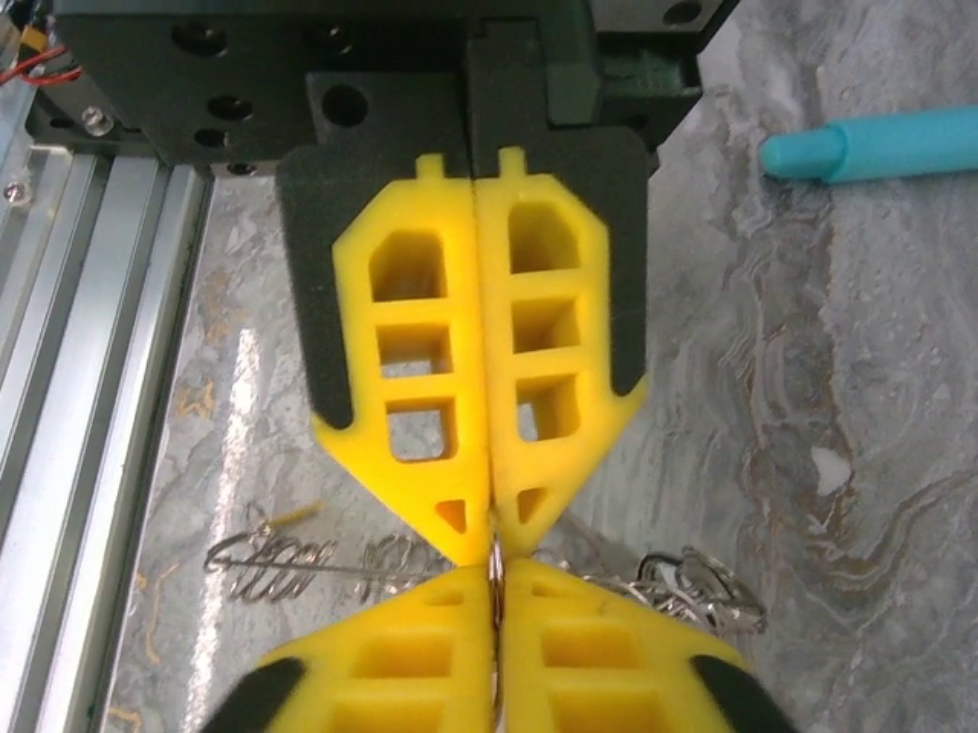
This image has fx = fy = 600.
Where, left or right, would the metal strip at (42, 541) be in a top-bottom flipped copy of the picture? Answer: Left.
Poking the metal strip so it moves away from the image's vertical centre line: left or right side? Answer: Right.
